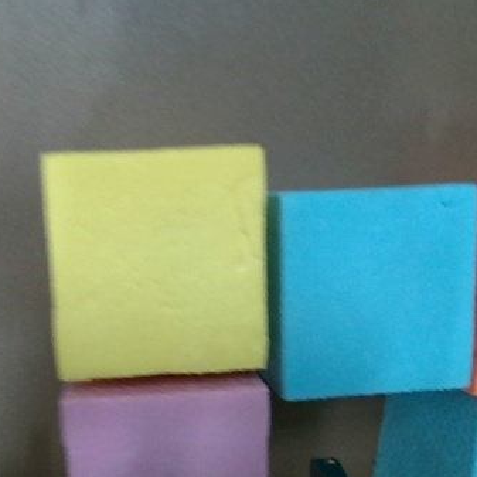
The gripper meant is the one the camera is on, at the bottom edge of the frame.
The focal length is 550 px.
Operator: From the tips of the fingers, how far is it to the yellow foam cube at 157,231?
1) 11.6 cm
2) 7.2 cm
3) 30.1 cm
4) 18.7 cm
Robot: 2)
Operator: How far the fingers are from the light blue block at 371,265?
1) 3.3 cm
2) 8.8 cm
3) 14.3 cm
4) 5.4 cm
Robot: 2)
